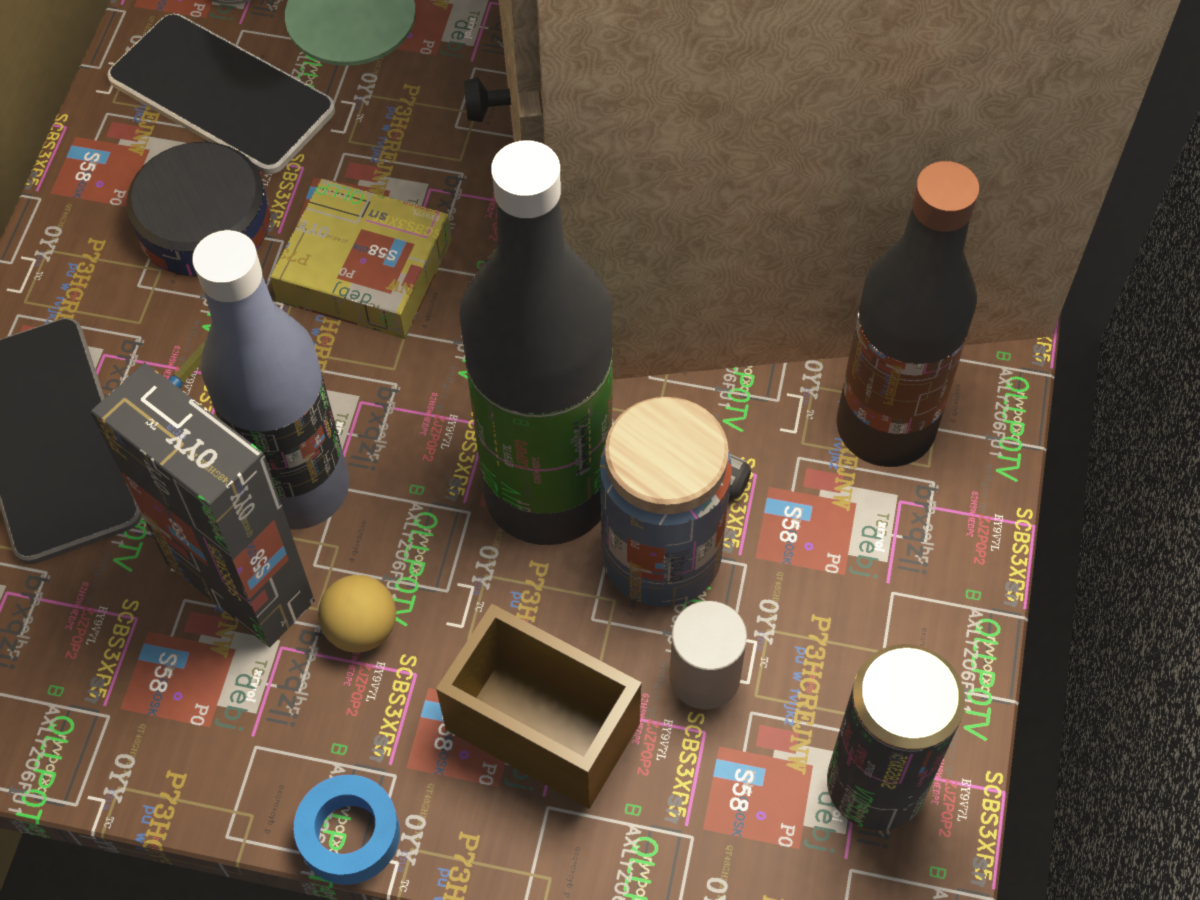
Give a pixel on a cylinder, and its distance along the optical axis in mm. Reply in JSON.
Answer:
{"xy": [707, 654], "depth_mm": 955}

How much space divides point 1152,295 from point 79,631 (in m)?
1.201

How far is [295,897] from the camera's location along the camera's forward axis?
1814 millimetres

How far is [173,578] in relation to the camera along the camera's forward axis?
104.3cm

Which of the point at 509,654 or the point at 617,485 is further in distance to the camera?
the point at 509,654

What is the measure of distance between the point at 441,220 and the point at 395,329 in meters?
0.075

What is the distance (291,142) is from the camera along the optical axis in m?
1.185

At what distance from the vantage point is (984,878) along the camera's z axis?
954mm

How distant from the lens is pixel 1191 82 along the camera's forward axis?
7.590 ft

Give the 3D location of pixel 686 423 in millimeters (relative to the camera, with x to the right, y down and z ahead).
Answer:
(45, -14, 942)

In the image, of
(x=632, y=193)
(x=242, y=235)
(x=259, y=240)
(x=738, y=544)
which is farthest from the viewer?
(x=259, y=240)

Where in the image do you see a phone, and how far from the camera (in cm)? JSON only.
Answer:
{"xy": [221, 92], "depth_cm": 120.6}

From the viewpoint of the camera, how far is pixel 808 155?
934mm

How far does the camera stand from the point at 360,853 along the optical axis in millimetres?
944

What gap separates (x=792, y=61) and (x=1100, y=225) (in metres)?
1.435

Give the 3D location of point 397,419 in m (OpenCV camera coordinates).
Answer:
(-0.121, -0.018, 1.093)

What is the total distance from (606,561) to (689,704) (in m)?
0.092

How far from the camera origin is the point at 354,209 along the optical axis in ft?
3.717

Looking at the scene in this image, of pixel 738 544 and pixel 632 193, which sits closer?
pixel 632 193
